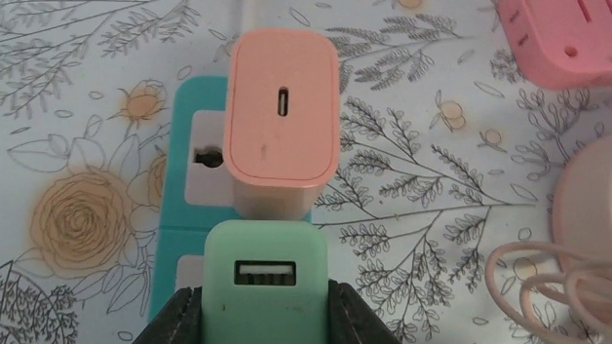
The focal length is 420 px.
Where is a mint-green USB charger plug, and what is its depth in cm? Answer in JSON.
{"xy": [264, 255], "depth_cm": 8.7}
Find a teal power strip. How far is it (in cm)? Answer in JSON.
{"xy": [199, 95], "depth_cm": 14.8}
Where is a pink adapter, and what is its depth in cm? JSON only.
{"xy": [586, 26], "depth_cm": 18.0}
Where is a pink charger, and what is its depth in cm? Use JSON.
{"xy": [284, 119], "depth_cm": 10.0}
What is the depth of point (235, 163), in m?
0.097
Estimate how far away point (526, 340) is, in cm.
15.2
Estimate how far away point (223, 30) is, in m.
0.195
